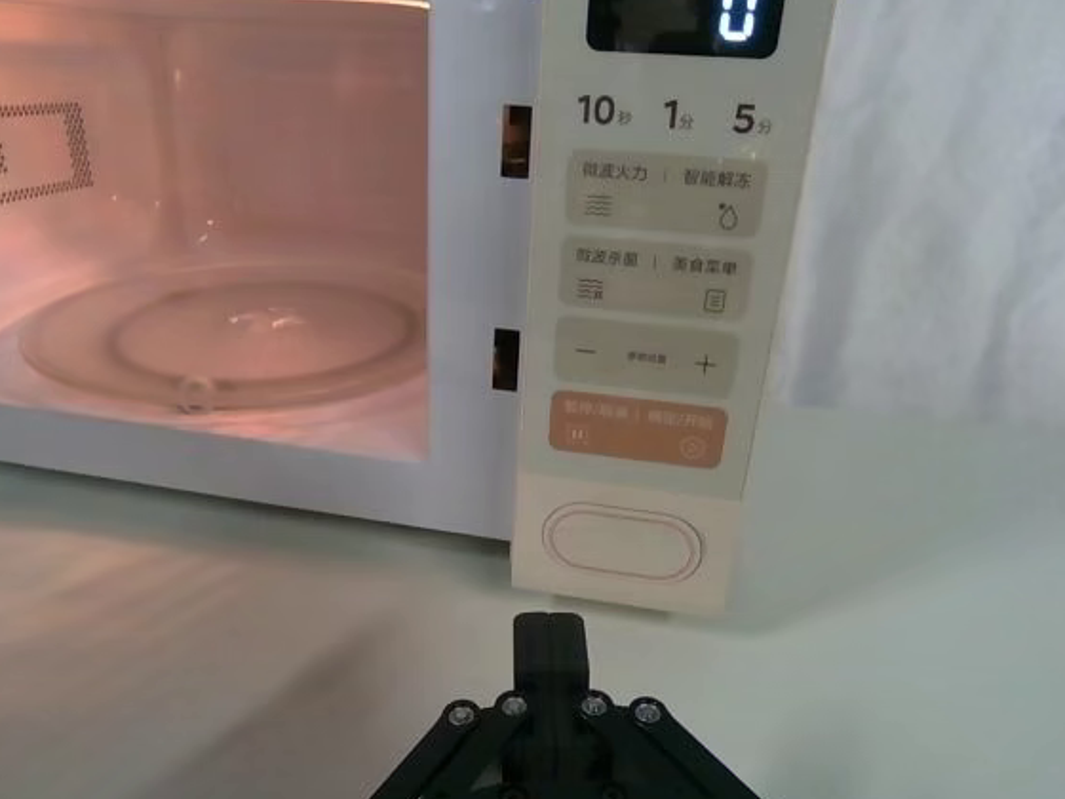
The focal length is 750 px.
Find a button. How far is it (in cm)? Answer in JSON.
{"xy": [624, 546], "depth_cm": 27.0}
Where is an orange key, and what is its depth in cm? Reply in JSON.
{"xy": [639, 432], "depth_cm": 25.2}
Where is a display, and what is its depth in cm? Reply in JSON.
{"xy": [687, 10], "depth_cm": 20.3}
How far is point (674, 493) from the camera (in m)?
0.26
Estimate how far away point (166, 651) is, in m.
0.27
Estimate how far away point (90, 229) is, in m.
0.47
